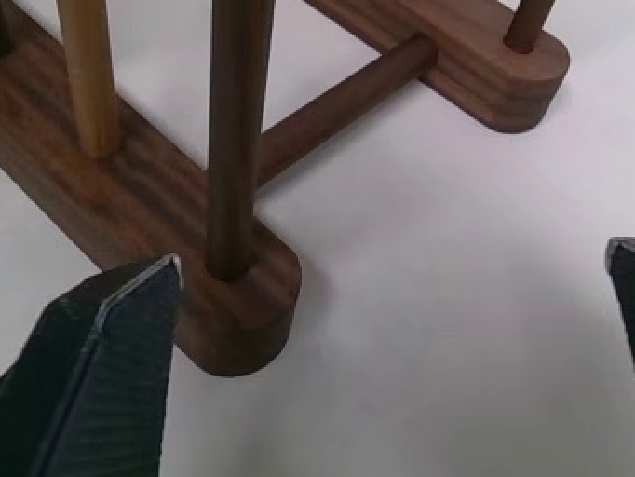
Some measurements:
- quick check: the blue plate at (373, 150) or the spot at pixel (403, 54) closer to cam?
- no blue plate visible
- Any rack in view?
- yep
